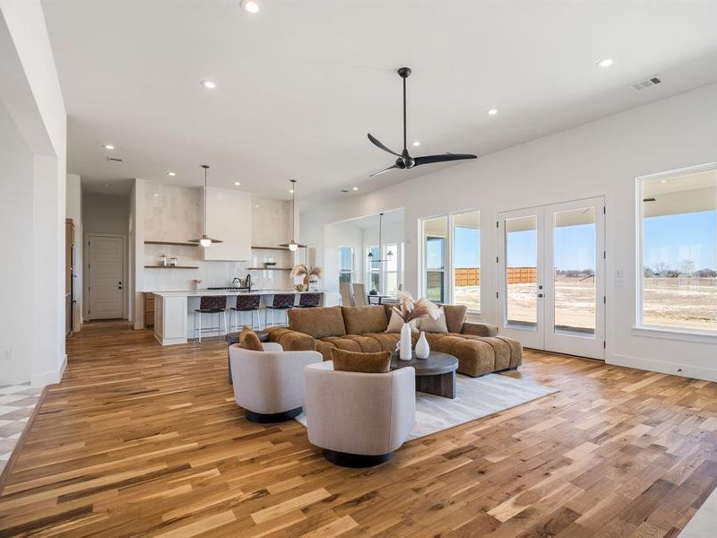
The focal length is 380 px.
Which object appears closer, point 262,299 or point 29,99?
point 29,99

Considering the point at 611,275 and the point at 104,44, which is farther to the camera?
the point at 611,275

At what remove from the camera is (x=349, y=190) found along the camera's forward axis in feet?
32.9

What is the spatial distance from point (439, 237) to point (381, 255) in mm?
3464

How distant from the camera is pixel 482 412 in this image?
3486 mm

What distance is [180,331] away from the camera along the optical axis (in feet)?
23.5

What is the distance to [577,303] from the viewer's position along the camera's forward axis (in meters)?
5.73

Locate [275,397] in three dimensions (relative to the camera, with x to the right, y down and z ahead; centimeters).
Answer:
(-69, 109, 327)

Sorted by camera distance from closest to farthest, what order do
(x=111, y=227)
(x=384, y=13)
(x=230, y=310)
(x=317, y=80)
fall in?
1. (x=384, y=13)
2. (x=317, y=80)
3. (x=230, y=310)
4. (x=111, y=227)

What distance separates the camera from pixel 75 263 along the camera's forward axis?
8.99 metres

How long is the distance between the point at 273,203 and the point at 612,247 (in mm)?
8368

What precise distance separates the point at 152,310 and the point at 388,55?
7.78 meters

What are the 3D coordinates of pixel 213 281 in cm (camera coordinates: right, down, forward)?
(-373, 31, 1008)

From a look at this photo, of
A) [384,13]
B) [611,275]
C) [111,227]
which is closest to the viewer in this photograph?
[384,13]

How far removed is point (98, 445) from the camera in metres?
2.97

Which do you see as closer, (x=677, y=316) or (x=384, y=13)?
(x=384, y=13)

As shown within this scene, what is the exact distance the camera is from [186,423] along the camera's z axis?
3359mm

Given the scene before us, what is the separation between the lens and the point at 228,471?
8.27 feet

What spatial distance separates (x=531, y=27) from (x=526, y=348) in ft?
15.8

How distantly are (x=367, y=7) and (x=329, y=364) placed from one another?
2948 millimetres

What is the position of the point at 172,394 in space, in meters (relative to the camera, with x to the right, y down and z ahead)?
(-1.99, 1.34, 4.19)

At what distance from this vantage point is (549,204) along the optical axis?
6030mm

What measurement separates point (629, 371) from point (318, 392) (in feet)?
14.6
